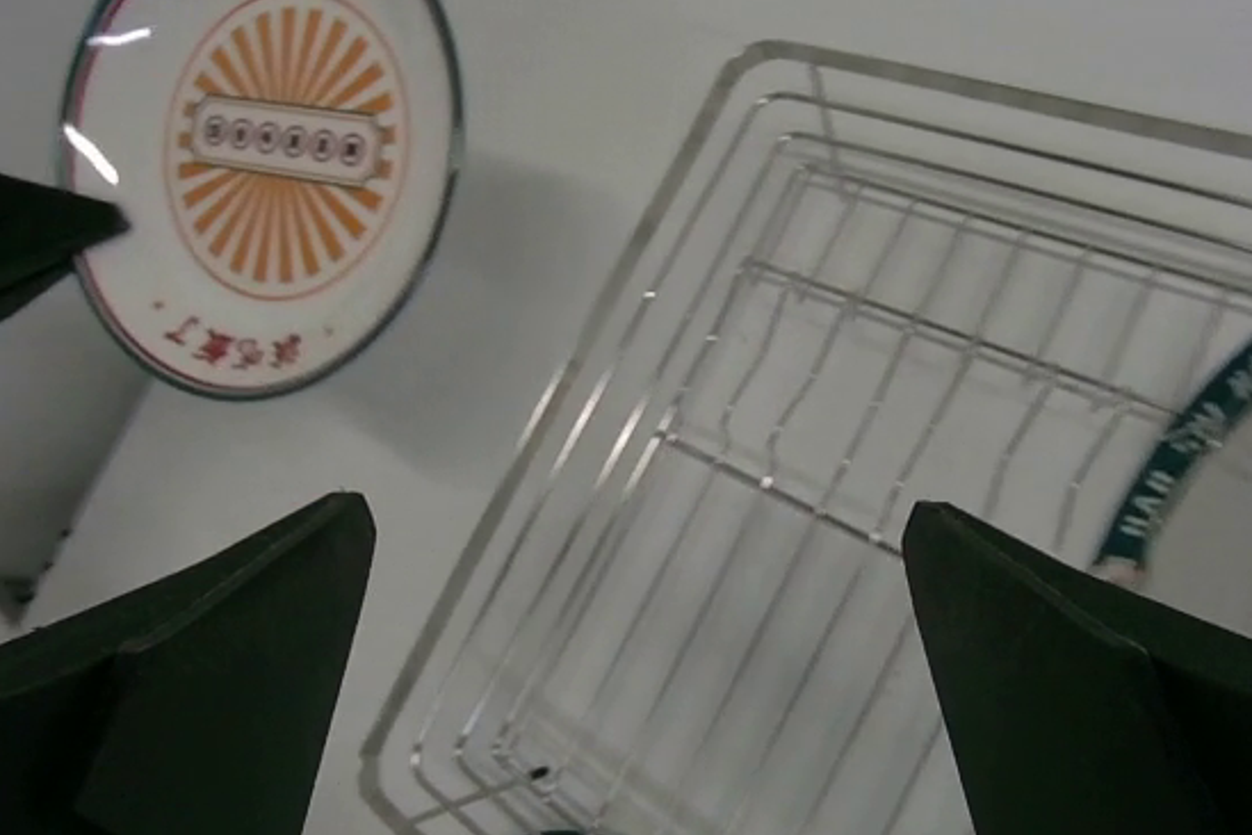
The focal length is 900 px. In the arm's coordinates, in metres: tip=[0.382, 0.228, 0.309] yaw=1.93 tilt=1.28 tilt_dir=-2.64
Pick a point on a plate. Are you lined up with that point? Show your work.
Plate: pixel (263, 110)
Going straight down, the gripper lands at: (938, 677)
Gap right in the image: about -0.194 m
Gap up in the image: about 0.203 m
Image right, in the arm's axes = (cos(yaw), sin(yaw)) = (cos(1.93), sin(1.93)) = (-0.352, 0.936)
Image up, in the arm's axes = (-sin(yaw), cos(yaw)) = (-0.936, -0.352)
Move = gap right * image right + gap up * image up = -0.194 * (-0.352, 0.936) + 0.203 * (-0.936, -0.352) = (-0.122, -0.253) m
New position = tip + move = (0.382, 0.228) + (-0.122, -0.253) = (0.260, -0.025) m
Length of the move = sqrt((-0.122)^2 + (-0.253)^2) = 0.281 m
Lined up (within 0.02 m)? 0.281 >= 0.02, so no
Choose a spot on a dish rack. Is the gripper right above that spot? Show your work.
Dish rack: pixel (901, 286)
Going straight down, the gripper lands at: (938, 677)
Gap right in the image: about 0.007 m (measured in the arm's xy plane; from this camera angle, the point appears left of the landing spot)
Gap up in the image: about 0.199 m
Image right, in the arm's axes = (cos(yaw), sin(yaw)) = (cos(1.93), sin(1.93)) = (-0.352, 0.936)
Image up, in the arm's axes = (-sin(yaw), cos(yaw)) = (-0.936, -0.352)
Move = gap right * image right + gap up * image up = 0.007 * (-0.352, 0.936) + 0.199 * (-0.936, -0.352) = (-0.189, -0.063) m
New position = tip + move = (0.382, 0.228) + (-0.189, -0.063) = (0.193, 0.165) m
Length of the move = sqrt((-0.189)^2 + (-0.063)^2) = 0.199 m
Lined up (within 0.02 m)? 0.199 >= 0.02, so no
